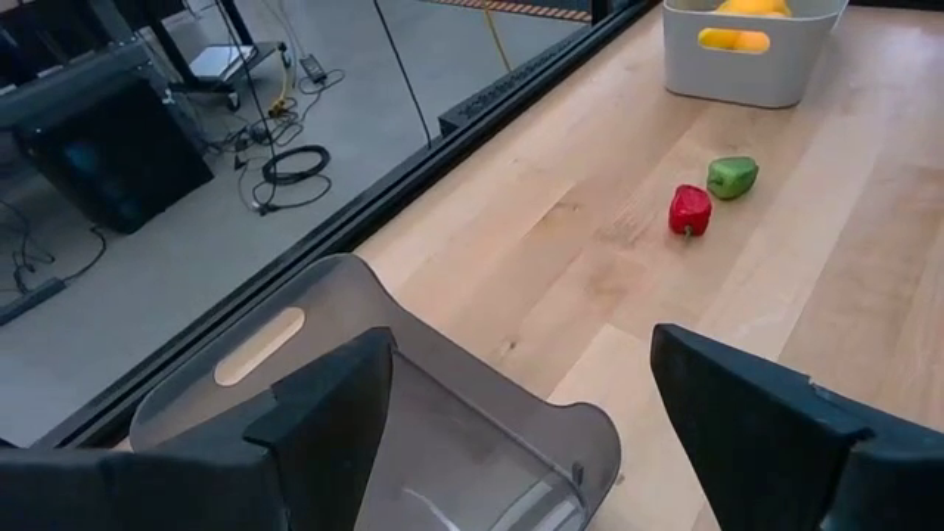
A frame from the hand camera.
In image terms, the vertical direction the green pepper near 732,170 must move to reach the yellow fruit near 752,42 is up.
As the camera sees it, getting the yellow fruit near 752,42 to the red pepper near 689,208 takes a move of 90 mm to the left, 156 mm down and 75 mm back.
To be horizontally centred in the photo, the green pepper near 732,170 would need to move left.
